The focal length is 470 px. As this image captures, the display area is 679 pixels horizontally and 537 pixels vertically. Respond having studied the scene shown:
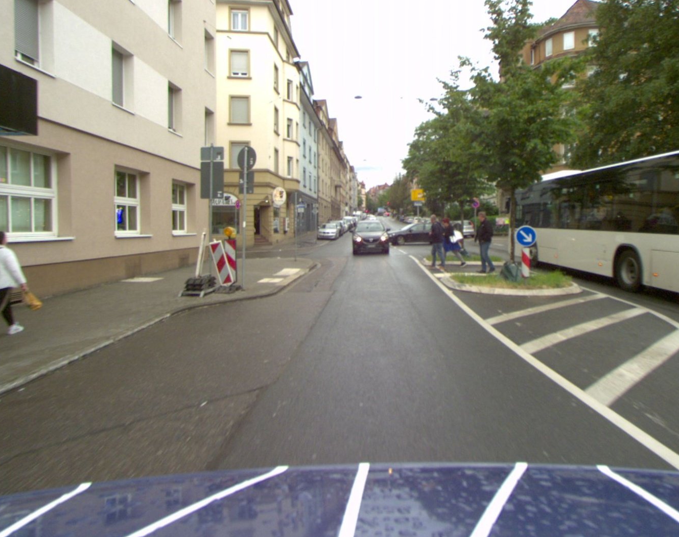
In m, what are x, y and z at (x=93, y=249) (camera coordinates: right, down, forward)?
(-6.21, -0.53, 12.22)

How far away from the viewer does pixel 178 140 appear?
16.9m

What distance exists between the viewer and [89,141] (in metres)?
11.9

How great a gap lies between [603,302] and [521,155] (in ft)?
12.1

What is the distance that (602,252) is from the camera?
10.9 meters

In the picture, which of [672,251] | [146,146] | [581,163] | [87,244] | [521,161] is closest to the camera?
[672,251]

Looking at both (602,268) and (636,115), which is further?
(636,115)

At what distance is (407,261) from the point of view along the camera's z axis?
19.2m

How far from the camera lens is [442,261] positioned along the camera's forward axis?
47.2 feet

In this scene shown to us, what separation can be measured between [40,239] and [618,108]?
23.0 metres

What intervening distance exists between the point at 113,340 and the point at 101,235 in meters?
6.02

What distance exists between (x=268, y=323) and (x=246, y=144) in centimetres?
2565

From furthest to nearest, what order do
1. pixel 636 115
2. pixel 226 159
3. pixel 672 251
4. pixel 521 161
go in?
pixel 226 159 > pixel 636 115 > pixel 521 161 > pixel 672 251

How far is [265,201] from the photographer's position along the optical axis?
32.1 m

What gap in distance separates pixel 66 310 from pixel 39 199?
2875 millimetres

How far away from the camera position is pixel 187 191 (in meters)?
18.8

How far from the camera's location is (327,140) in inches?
2657

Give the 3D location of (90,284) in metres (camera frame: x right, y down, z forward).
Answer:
(-6.23, 0.34, 12.18)

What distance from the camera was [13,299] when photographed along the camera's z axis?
6.99m

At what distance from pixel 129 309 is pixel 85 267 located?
2903mm

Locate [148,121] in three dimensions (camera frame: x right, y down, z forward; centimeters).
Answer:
(-593, -464, 1464)

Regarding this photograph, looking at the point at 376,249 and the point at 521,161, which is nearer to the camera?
the point at 521,161

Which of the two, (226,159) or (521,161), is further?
(226,159)
